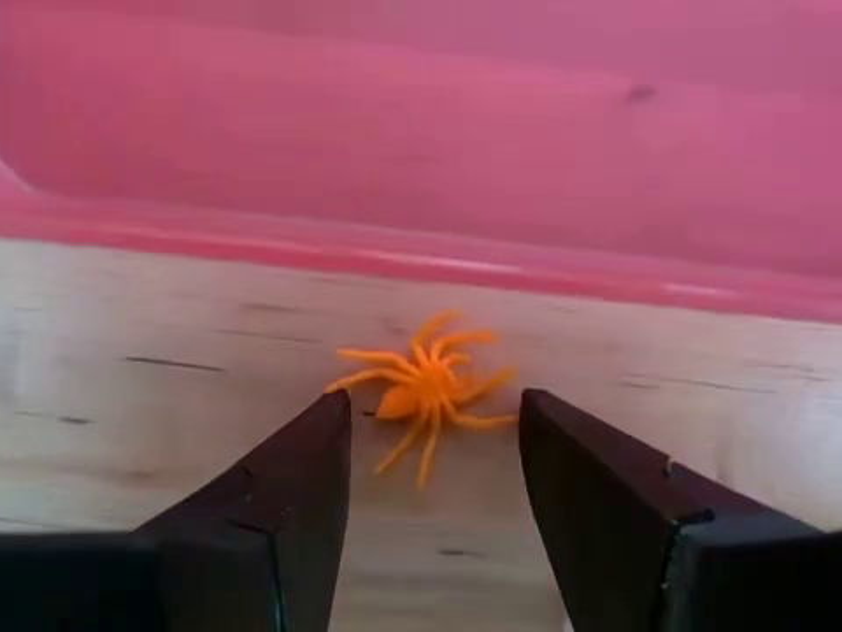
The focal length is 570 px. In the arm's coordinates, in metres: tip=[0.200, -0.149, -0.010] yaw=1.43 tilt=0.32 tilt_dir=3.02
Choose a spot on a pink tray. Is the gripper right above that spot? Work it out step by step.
Pink tray: pixel (669, 151)
Where the gripper would land: (444, 411)
Gap right in the picture: about 0.042 m
Gap up in the picture: about 0.050 m
Picture right, in the arm's axes = (cos(yaw), sin(yaw)) = (cos(1.43), sin(1.43)) = (0.140, 0.990)
Picture up, in the arm's axes = (-sin(yaw), cos(yaw)) = (-0.990, 0.140)
Move = gap right * picture right + gap up * picture up = 0.042 * (0.140, 0.990) + 0.050 * (-0.990, 0.140) = (-0.044, 0.049) m
New position = tip + move = (0.200, -0.149) + (-0.044, 0.049) = (0.156, -0.100) m
Length of the move = sqrt((-0.044)^2 + 0.049^2) = 0.066 m
Lined up (within 0.02 m)? 0.066 >= 0.02, so no
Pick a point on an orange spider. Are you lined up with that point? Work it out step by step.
Orange spider: pixel (427, 394)
Where the gripper would land: (444, 411)
Gap right in the picture: about -0.004 m
Gap up in the picture: about 0.004 m
Picture right, in the arm's axes = (cos(yaw), sin(yaw)) = (cos(1.43), sin(1.43)) = (0.140, 0.990)
Picture up, in the arm's axes = (-sin(yaw), cos(yaw)) = (-0.990, 0.140)
Move = gap right * picture right + gap up * picture up = -0.004 * (0.140, 0.990) + 0.004 * (-0.990, 0.140) = (-0.005, -0.003) m
New position = tip + move = (0.200, -0.149) + (-0.005, -0.003) = (0.195, -0.152) m
Length of the move = sqrt((-0.005)^2 + (-0.003)^2) = 0.006 m
Lined up (within 0.02 m)? 0.006 < 0.02, so yes
